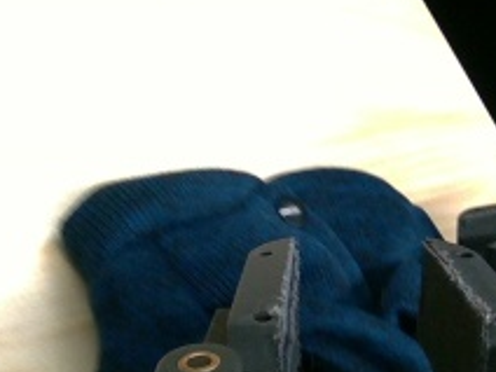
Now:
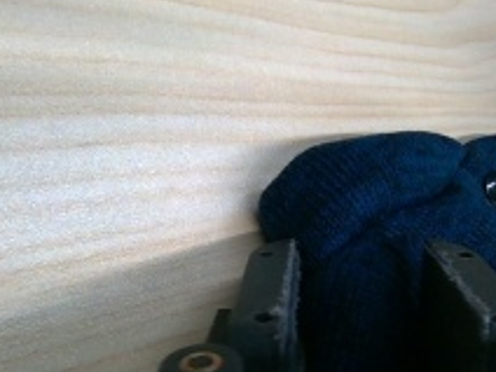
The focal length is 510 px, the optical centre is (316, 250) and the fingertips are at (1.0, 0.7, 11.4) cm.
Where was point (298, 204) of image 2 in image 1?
[84, 226]
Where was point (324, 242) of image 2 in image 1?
[102, 252]
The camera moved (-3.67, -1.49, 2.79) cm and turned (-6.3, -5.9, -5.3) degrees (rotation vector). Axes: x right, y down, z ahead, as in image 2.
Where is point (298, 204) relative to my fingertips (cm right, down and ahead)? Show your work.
Same point in image 1: (84, 226)
Lens distortion: small
With the camera's turn undone = (84, 226) rotated by (6.3, 5.9, 5.3) degrees = (148, 153)
Disparity in x = 148 - 298 = -150 px
Pixels from centre = 148 - 316 = -168 px
Depth = (focal length * move right - pixels from centre * move ahead) / disparity = (510 * (-3.67) - (-168) * 2.79) / (-150) = (-1871.7 - (-468.72)) / (-150) = -1402.98 / (-150) = 9.4 cm
Right of the camera = (x - centre x) * depth / focal length = (298 - 316) * 9.4 / 510 = -0.3 cm
Down from the camera = (y - centre y) * depth / focal length = (204 - 250) * 9.4 / 510 = -0.8 cm
From the fingertips = (right, down, depth) - fingertips = (-0.3, -0.8, 9.4) - (1.0, 0.7, 11.4) = (-1.3, -1.5, -2.0) cm
Between the fingers? no
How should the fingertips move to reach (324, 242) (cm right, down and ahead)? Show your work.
Same point in image 1: (102, 252)
Lens distortion: small
With the camera's turn undone = (102, 252) rotated by (6.3, 5.9, 5.3) degrees = (163, 180)
Disparity in x = 163 - 324 = -161 px
Pixels from centre = 163 - 316 = -153 px
Depth = (focal length * move right - pixels from centre * move ahead) / disparity = (510 * (-3.67) - (-153) * 2.79) / (-161) = (-1871.7 - (-426.87)) / (-161) = -1444.83 / (-161) = 9.0 cm
Right of the camera = (x - centre x) * depth / focal length = (324 - 316) * 9.0 / 510 = 0.1 cm
Down from the camera = (y - centre y) * depth / focal length = (242 - 250) * 9.0 / 510 = -0.1 cm
From the fingertips = (right, down, depth) - fingertips = (0.1, -0.1, 9.0) - (1.0, 0.7, 11.4) = (-0.9, -0.8, -2.4) cm
Between the fingers? maybe
